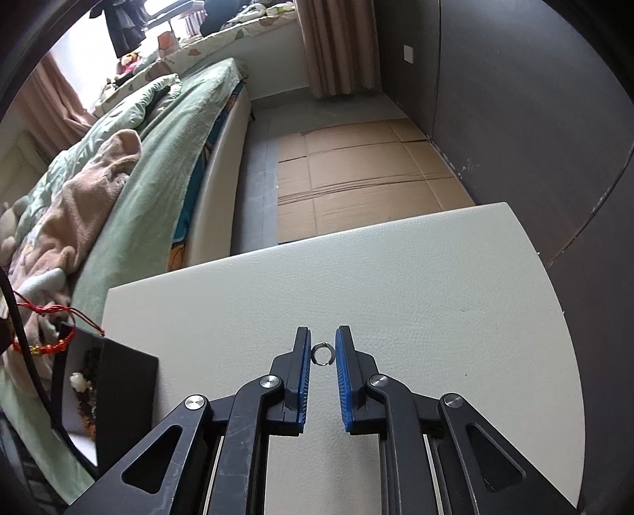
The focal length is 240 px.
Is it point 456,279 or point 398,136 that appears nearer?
point 456,279

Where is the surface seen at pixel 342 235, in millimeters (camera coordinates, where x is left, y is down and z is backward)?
(-17, -29, -186)

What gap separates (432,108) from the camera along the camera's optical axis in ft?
2.463

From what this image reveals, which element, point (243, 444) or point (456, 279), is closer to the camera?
point (243, 444)

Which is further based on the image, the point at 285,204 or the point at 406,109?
the point at 406,109

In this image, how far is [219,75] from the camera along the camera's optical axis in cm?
66.8

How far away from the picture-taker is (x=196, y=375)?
0.152 metres

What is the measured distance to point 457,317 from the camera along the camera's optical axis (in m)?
0.141

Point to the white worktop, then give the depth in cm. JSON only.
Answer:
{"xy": [436, 285], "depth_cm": 15.4}

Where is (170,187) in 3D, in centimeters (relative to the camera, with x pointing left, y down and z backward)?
(28.4, -16.3, -38.0)

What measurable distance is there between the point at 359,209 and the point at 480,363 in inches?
27.14

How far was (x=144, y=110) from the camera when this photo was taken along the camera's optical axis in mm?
453

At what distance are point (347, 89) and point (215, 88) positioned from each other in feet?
2.687

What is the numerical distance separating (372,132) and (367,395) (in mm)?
1153

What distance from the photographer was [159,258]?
330mm

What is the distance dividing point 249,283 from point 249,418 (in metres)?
0.131

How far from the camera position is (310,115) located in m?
1.130

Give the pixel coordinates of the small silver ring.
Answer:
[323,354]

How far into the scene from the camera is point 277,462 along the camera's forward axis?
118mm
